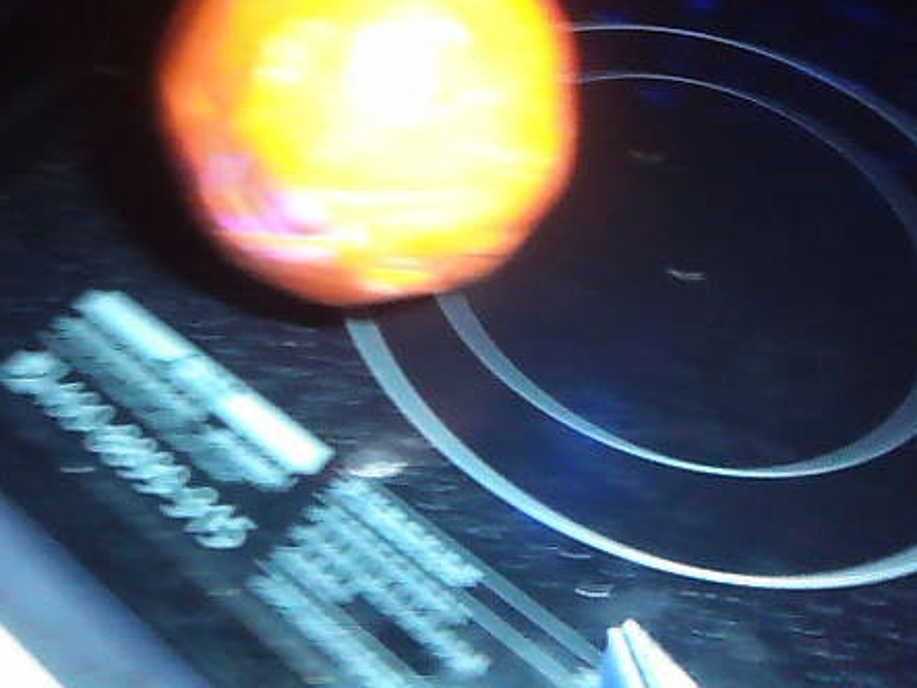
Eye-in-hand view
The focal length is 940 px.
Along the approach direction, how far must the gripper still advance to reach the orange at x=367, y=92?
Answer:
~87 mm
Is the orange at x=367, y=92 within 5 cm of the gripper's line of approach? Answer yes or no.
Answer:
yes
